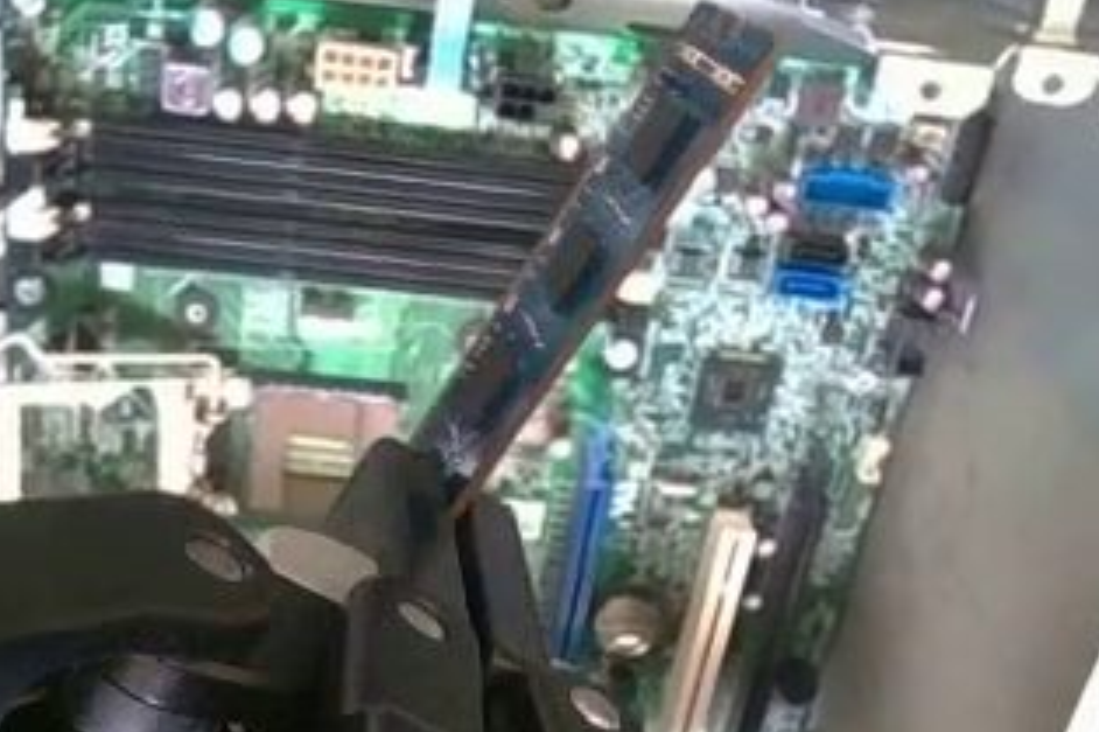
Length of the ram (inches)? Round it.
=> 2
